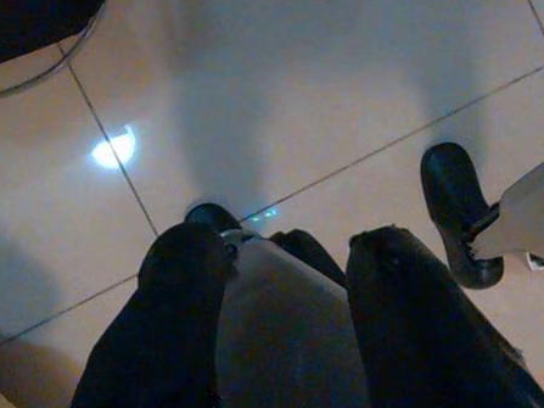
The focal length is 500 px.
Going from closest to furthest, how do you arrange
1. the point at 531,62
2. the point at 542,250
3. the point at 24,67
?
the point at 542,250 → the point at 24,67 → the point at 531,62

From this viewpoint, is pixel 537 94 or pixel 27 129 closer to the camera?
pixel 27 129

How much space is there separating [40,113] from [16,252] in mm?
170

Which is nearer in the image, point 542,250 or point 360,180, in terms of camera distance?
point 542,250

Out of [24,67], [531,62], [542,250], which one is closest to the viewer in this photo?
[542,250]

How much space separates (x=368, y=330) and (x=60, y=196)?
0.569 metres

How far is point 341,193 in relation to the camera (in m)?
0.636

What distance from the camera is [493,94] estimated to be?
0.662 meters

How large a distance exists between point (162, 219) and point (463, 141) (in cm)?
39.9

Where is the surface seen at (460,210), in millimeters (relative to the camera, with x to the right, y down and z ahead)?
(232, 8, 623)

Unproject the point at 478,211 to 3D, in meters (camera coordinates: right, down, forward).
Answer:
(0.254, 0.009, 0.624)

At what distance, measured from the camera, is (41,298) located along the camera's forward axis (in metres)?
0.589

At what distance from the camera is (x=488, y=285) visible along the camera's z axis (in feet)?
2.093

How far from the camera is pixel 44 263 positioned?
0.588 meters

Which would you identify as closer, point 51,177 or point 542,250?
point 542,250

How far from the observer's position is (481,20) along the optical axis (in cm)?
65.5

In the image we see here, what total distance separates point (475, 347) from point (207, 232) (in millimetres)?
52

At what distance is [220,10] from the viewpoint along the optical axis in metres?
0.596

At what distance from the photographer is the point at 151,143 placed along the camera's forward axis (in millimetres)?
597

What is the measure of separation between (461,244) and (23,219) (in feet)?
1.754

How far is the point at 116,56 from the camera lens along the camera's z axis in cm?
58.5

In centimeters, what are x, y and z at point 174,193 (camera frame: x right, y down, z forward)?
(-12.0, -1.3, 60.4)

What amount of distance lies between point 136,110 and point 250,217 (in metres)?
0.189
